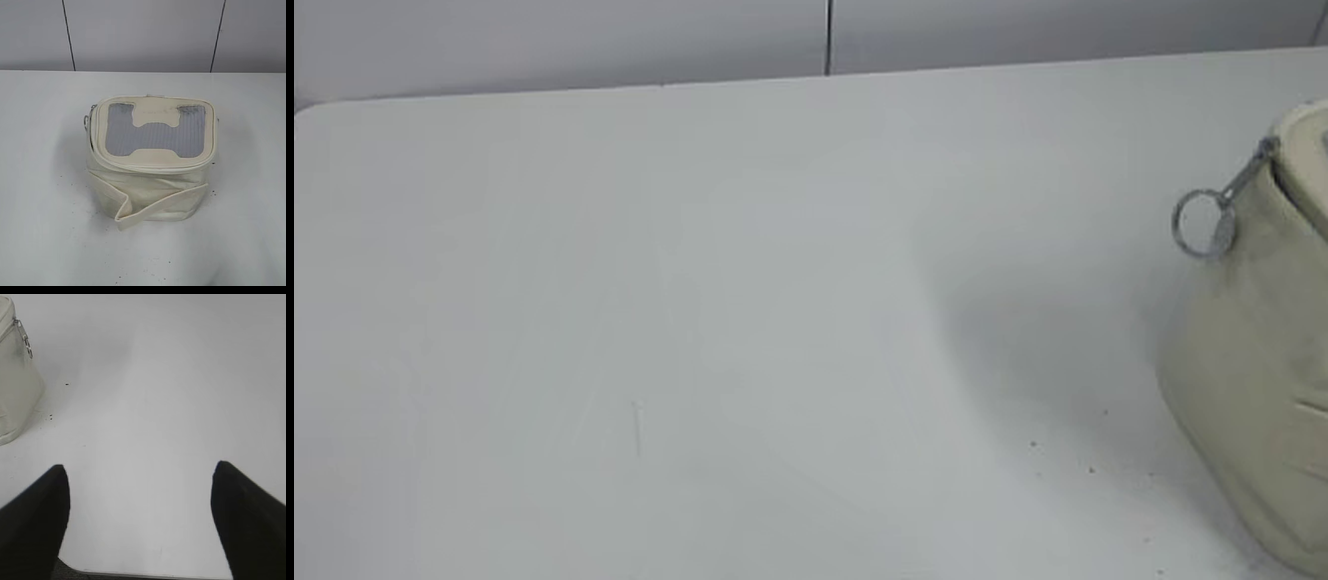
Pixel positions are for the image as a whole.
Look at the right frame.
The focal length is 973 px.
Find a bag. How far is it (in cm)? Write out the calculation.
Pixel: (1279, 406)
Edges: (1267, 135), (1267, 551)
Size in the image = 551 - 135 = 416 px
Real size ~ 17.3 cm
Depth = focal length * real size / size in the image = 973 * 17.3 / 416 = 40.5 cm
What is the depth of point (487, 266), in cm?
57.1
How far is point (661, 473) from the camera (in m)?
0.461
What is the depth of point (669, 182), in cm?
62.2
